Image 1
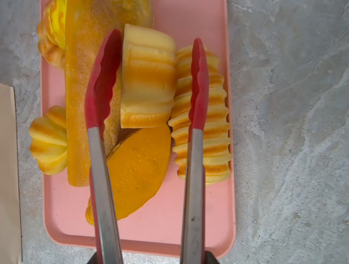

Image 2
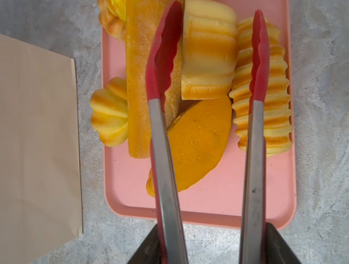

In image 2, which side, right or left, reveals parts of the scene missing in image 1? left
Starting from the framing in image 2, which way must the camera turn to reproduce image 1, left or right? right
